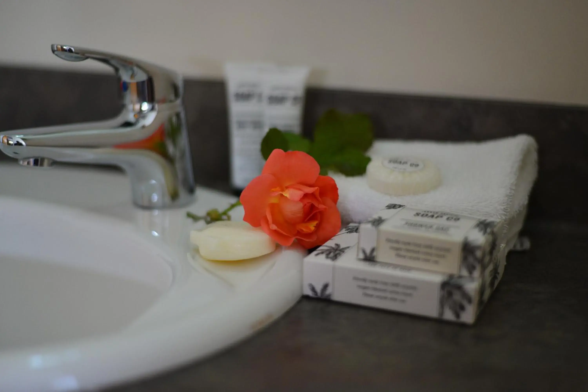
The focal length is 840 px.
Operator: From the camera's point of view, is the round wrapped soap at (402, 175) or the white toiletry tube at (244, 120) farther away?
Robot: the white toiletry tube
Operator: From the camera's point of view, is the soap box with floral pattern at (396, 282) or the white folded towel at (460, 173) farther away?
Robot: the white folded towel
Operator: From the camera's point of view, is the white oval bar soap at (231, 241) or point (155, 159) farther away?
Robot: point (155, 159)
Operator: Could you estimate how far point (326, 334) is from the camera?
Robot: about 53.6 centimetres
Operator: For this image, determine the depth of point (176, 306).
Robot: about 55.0 centimetres
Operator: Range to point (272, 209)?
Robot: about 60.4 centimetres
